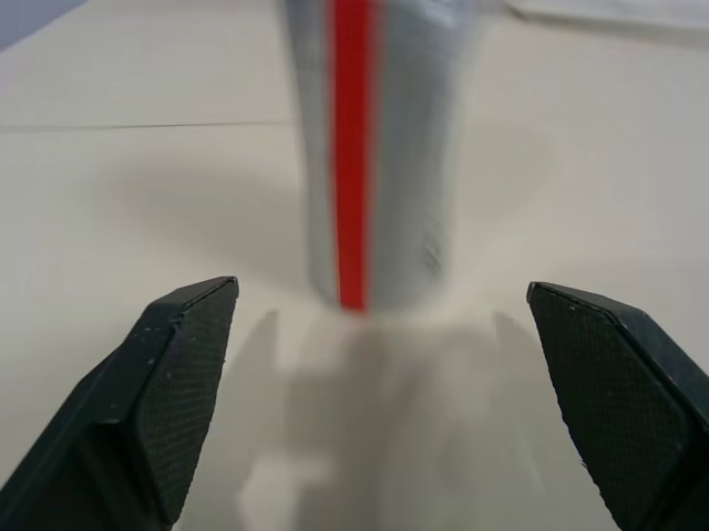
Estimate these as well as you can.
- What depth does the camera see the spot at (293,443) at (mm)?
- 111 mm
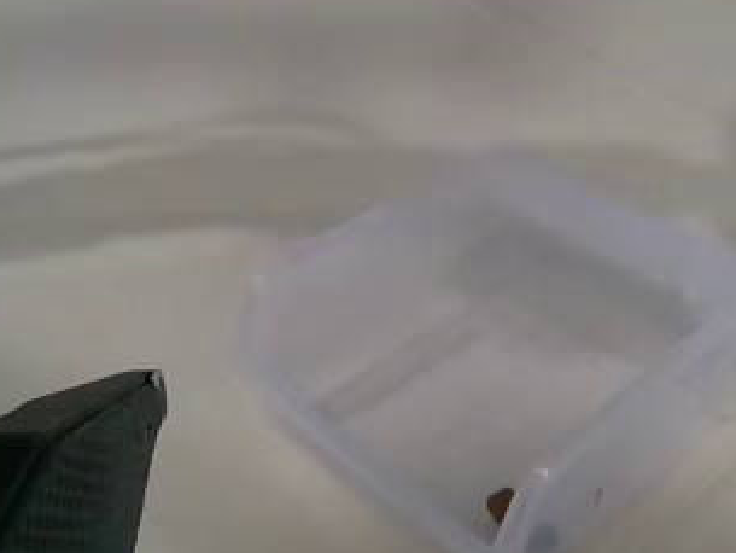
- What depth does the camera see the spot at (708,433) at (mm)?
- 240 mm
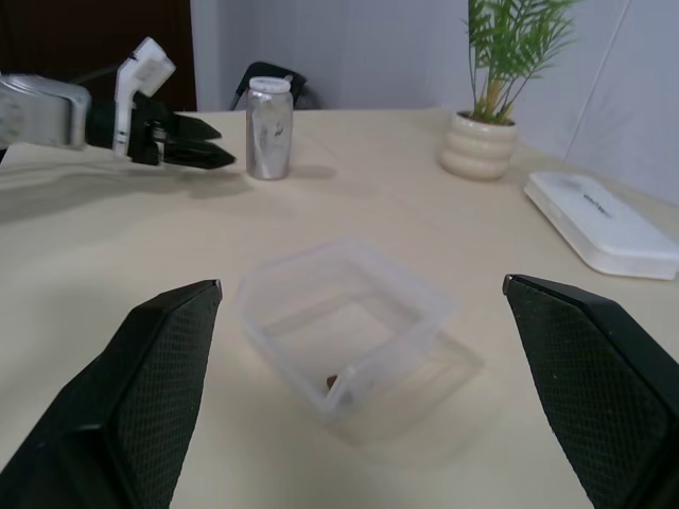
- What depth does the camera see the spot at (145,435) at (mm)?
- 63 mm
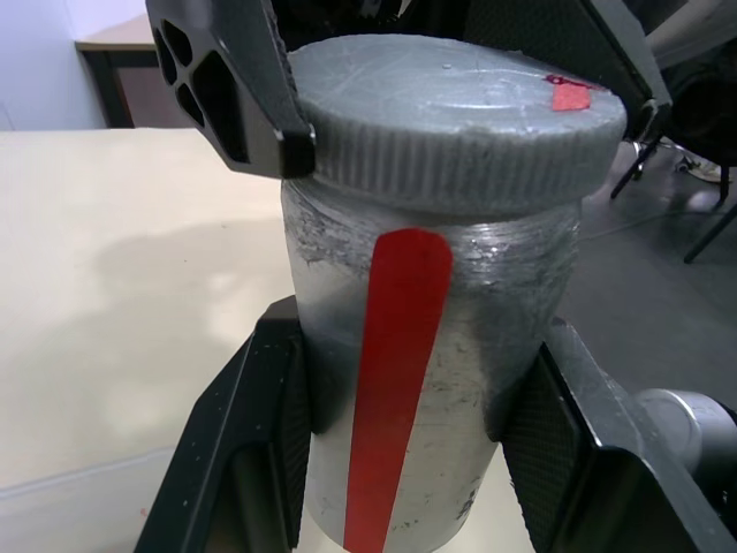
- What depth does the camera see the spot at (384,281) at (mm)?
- 57 mm
